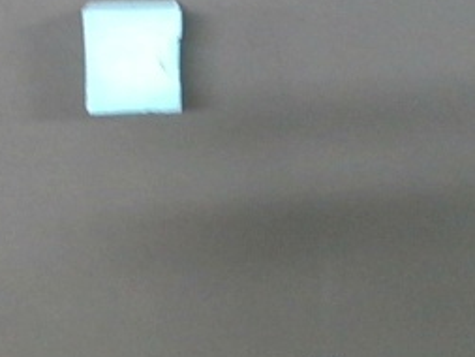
Operator: Distance of the light blue block near x=130, y=36 from the lens? Report lengths in centimeters. Roughly is fine. Write numbers in words.
Robot: forty-three centimetres
Operator: Is the breadth of the light blue block near x=130, y=36 smaller than 10 centimetres? Yes or no?
Robot: yes
